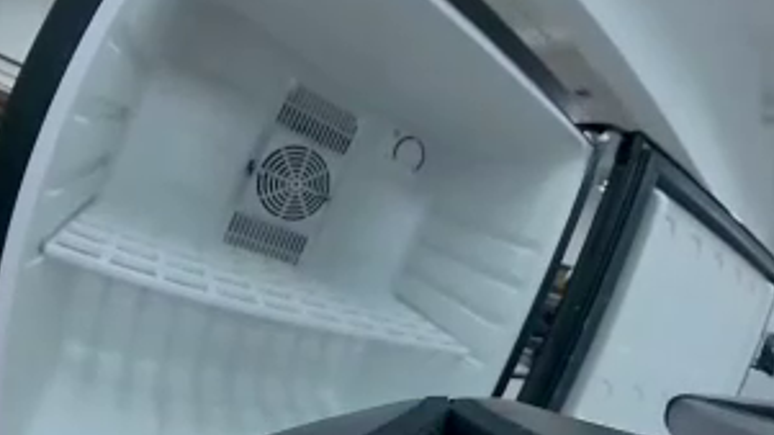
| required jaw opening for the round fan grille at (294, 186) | 3.0 inches |
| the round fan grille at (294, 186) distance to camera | 15.7 inches |
